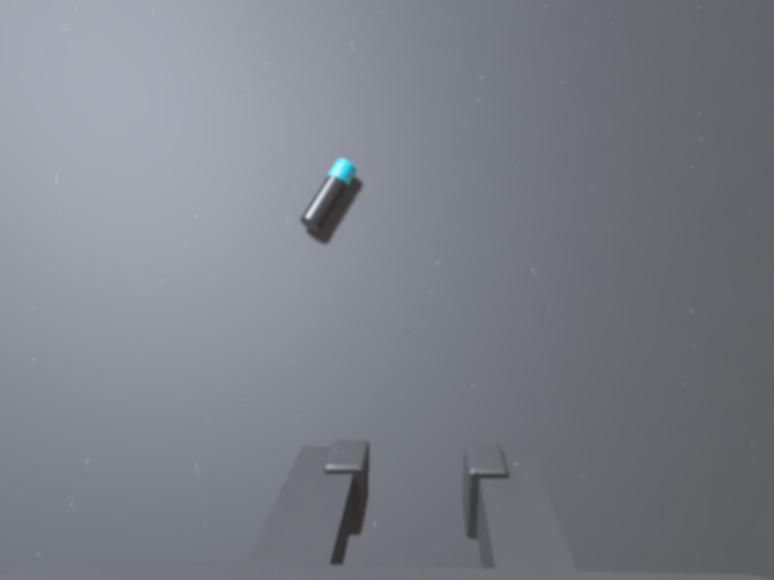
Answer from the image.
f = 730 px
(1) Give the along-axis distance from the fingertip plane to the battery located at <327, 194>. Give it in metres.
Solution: Approx. 0.320 m
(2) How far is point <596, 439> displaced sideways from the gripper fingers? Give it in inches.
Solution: 3.8 in to the right
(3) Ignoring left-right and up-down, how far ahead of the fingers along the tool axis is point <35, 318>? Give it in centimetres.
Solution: Approx. 28.6 cm
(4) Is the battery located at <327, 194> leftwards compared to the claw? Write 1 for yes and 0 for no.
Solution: 1
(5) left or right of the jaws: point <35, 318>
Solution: Left
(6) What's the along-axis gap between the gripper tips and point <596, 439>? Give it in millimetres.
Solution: Approx. 245 mm
